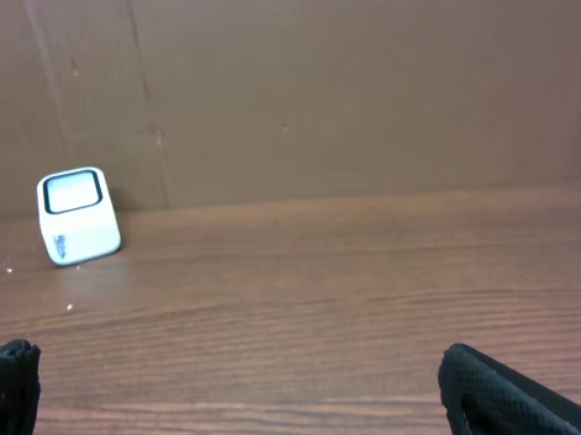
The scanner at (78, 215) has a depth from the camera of 476 millimetres.
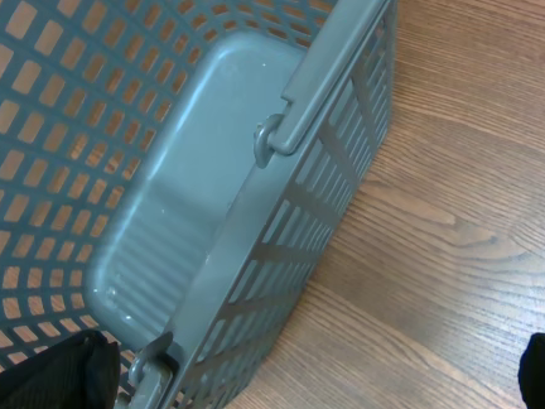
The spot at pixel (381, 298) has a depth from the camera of 390 millimetres.
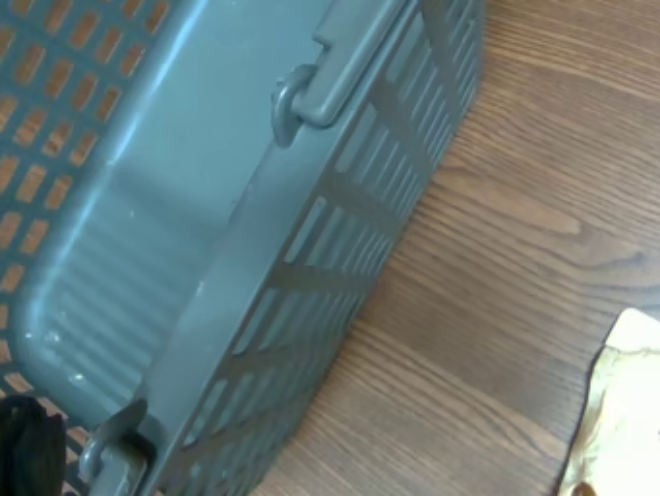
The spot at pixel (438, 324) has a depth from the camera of 406 millimetres.
